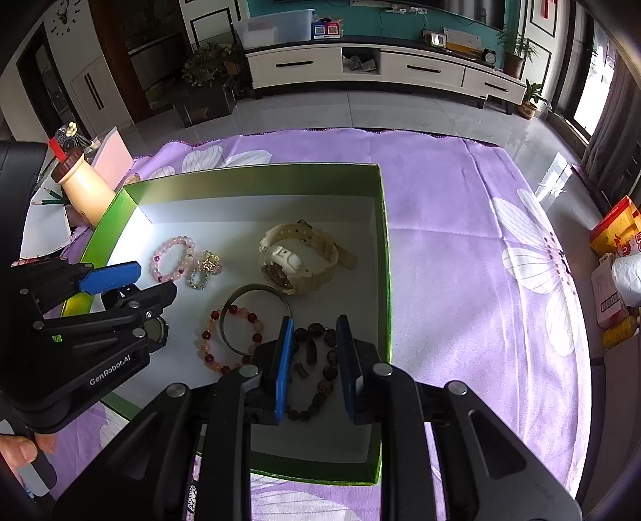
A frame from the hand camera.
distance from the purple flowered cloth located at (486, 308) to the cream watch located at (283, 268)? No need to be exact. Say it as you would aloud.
eighteen centimetres
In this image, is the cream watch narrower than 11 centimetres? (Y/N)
Y
